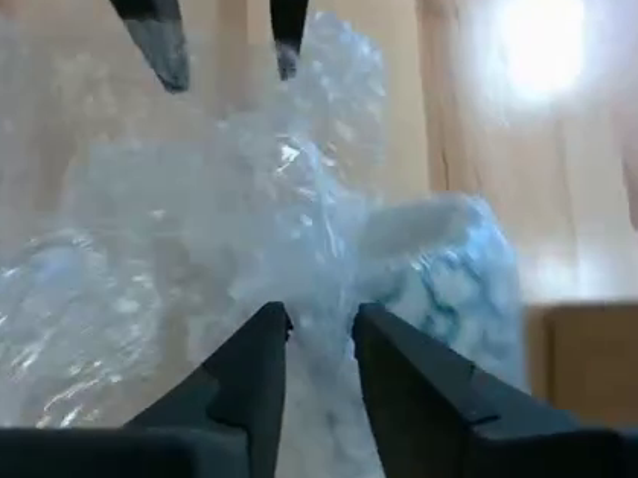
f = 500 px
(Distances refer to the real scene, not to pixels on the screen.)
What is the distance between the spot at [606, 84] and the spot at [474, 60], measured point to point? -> 4 inches
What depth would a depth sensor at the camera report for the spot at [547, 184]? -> 10 inches
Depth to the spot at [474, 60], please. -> 9 inches
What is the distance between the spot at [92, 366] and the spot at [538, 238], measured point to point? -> 8 inches
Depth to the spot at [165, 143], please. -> 7 inches
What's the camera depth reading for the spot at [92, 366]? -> 6 inches
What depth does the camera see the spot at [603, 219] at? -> 10 inches
